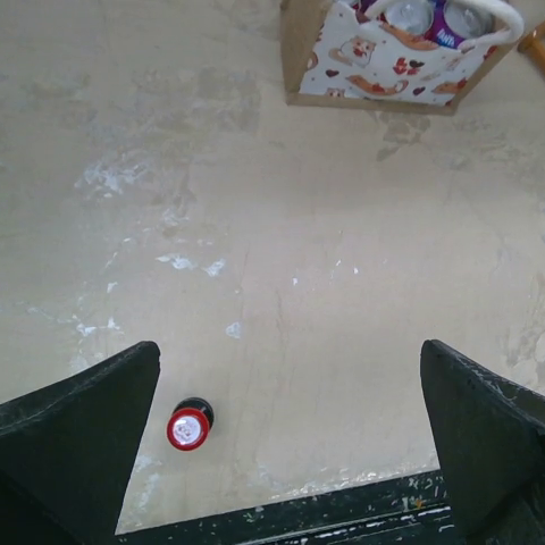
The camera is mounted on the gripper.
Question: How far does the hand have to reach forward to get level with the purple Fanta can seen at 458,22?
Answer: 42 cm

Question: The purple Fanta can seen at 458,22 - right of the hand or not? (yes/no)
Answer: yes

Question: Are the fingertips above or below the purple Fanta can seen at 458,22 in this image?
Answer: below

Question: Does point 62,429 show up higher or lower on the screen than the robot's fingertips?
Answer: lower

